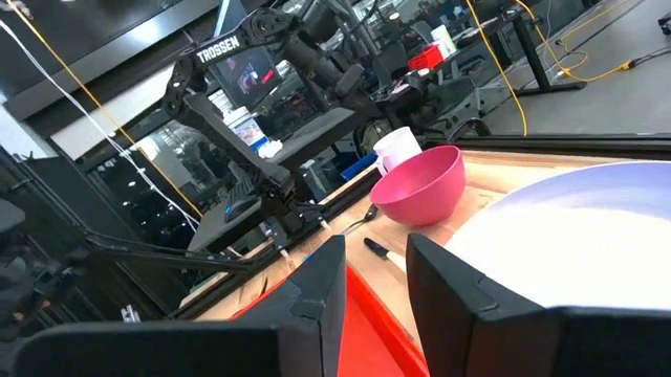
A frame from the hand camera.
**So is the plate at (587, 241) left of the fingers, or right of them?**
Easy: right.

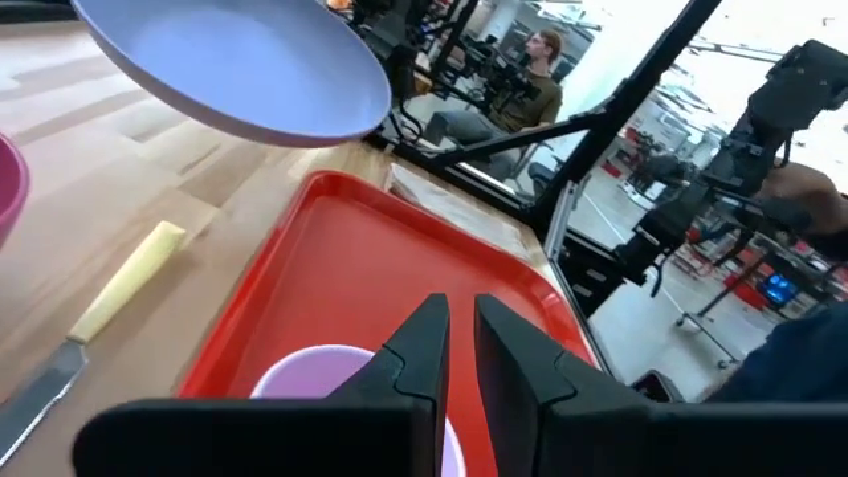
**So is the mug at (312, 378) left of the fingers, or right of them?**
Easy: left.

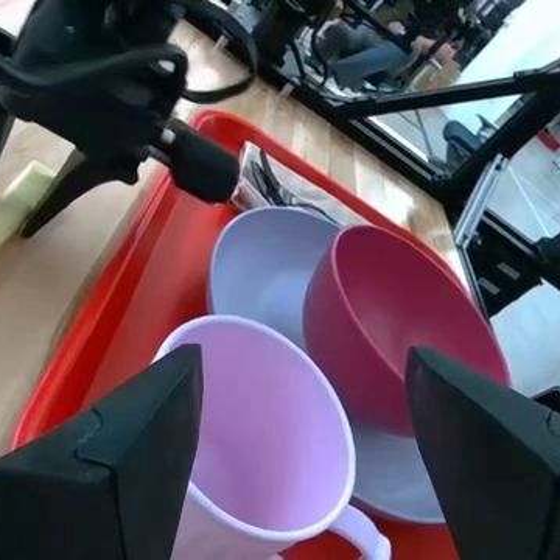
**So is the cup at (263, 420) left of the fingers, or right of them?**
Easy: left.

